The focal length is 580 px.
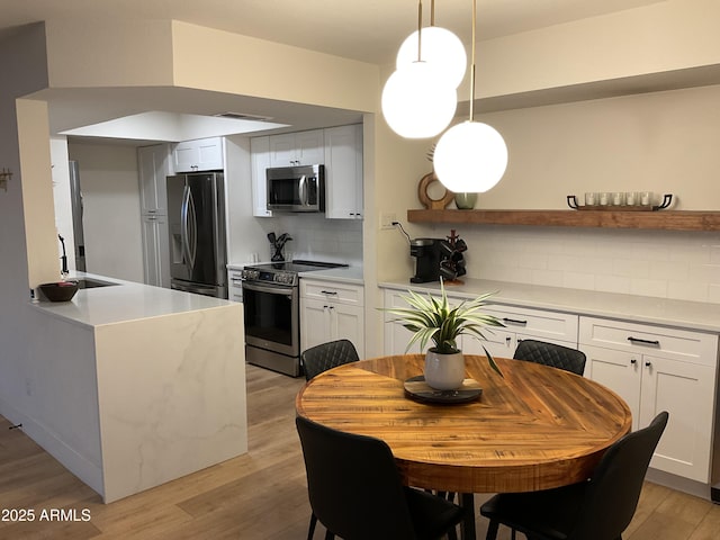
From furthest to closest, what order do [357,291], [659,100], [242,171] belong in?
[242,171]
[357,291]
[659,100]

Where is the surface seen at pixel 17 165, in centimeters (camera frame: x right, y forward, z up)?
(-201, 342, 61)

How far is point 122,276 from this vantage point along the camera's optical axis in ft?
21.7

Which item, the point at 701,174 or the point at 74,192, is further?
the point at 74,192

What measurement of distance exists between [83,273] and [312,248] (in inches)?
79.5

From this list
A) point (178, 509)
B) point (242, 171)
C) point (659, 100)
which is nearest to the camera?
point (178, 509)

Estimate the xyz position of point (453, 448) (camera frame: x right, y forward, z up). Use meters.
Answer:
(0.28, 1.72, -0.53)

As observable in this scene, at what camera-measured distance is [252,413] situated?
4027 millimetres

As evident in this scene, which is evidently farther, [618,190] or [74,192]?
[74,192]

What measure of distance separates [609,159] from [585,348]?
1.26 m

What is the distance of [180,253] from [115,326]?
3082 mm

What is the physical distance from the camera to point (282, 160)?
5.27 metres

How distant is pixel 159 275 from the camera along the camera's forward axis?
6.51 metres

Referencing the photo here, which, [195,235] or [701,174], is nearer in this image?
[701,174]

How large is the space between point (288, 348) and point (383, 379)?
2563 millimetres

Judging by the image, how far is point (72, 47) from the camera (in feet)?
10.1

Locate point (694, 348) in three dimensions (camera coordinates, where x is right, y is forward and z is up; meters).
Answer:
(1.60, 2.79, -0.37)

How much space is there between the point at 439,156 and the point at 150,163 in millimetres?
5299

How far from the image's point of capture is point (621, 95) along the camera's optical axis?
11.6 ft

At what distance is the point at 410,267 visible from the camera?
14.9 feet

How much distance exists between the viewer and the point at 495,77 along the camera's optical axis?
141 inches

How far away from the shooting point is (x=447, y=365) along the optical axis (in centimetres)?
211

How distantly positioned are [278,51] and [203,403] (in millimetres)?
2115
